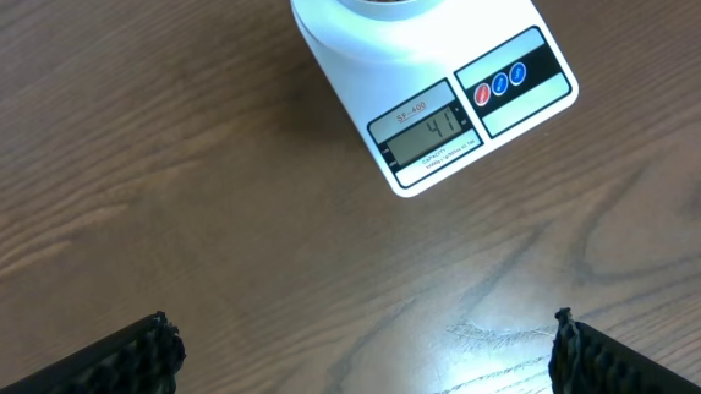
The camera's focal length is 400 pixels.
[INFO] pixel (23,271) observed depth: 34 cm.
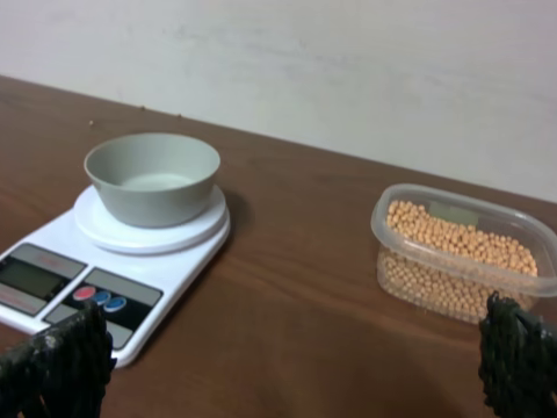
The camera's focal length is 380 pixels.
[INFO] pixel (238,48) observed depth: 59 cm.
